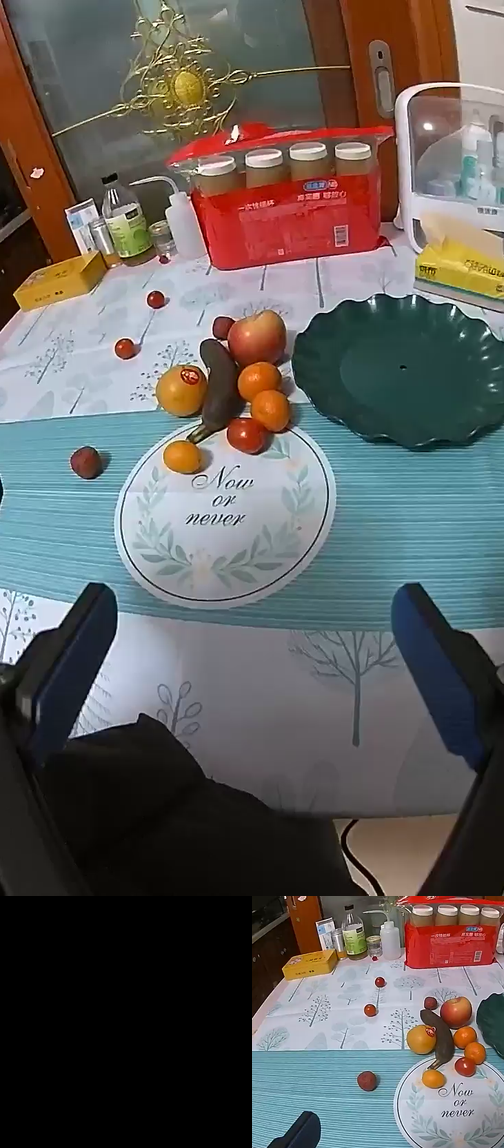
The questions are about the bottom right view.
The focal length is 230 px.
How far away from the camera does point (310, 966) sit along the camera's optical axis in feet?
2.390

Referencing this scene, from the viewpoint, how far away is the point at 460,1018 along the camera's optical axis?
1.400ft

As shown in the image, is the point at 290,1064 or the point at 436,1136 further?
the point at 290,1064

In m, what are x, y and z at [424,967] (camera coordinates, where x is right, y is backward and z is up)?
(0.136, -0.664, 0.169)

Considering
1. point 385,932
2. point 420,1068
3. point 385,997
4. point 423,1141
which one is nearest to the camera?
point 423,1141

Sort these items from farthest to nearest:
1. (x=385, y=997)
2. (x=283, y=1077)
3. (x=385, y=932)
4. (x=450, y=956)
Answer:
(x=385, y=932) → (x=450, y=956) → (x=385, y=997) → (x=283, y=1077)

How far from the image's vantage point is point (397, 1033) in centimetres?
47.3

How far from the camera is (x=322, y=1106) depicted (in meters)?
0.367

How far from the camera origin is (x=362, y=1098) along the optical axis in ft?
1.206

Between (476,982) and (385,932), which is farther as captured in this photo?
(385,932)

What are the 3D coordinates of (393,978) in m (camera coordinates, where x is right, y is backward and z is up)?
(0.042, -0.646, 0.125)

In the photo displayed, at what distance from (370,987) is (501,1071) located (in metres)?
0.405

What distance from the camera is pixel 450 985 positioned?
58.2 cm

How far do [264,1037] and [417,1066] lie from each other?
39.9cm

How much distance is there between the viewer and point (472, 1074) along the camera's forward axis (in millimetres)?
358

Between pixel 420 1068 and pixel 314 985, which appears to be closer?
pixel 420 1068

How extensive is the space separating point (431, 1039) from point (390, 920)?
469mm

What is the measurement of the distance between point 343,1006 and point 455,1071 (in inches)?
12.96

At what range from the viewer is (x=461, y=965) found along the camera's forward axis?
65.6 centimetres

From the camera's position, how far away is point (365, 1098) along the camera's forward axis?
36.5 cm

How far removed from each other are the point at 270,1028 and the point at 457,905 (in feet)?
1.986

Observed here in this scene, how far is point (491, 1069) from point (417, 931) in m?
0.404

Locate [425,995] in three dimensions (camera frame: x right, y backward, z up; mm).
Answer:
(120, -562, 69)
